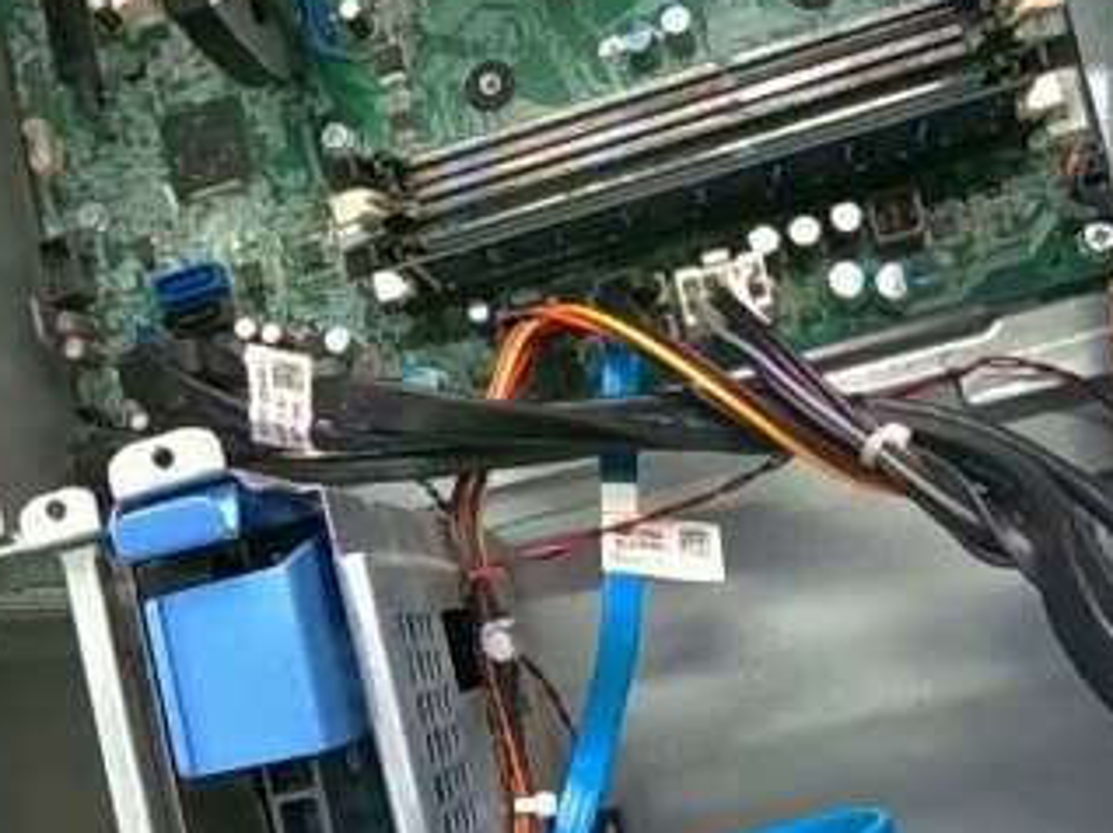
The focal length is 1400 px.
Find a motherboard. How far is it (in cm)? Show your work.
Location: (414, 33)
Endpoints: (14, 81), (1061, 3)
Size in the image = sqrt((1061 - 14)^2 + (81 - 3)^2) = 1050 px
Real size: about 24.7 cm
Distance from the camera = focal length * real size / size in the image = 1400 * 24.7 / 1050 = 32.9 cm
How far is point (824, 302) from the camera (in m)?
0.309
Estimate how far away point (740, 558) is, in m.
0.330
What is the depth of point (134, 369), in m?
0.298
